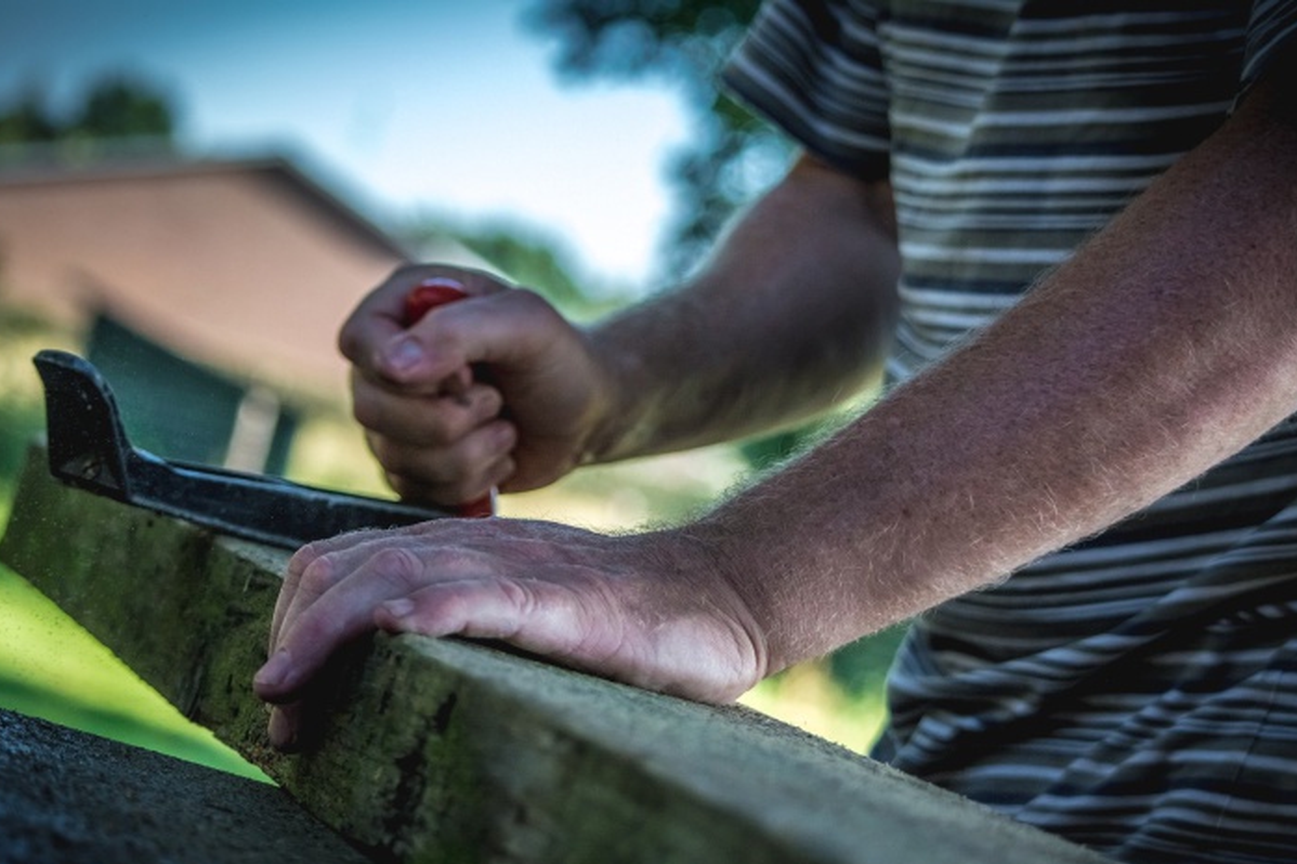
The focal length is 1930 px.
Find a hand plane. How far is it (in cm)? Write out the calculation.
Location: (184, 484)
Edges: (47, 420), (448, 513)
Span in the image = √((448 - 47)² + (513 - 420)²) = 412 px
Actual span ≈ 19.0 cm
Depth = focal length × actual span / span in the image = 1930 × 19.0 / 412 = 89.0 cm
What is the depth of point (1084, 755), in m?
0.933
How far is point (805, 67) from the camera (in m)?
1.199
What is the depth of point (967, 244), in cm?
102.2
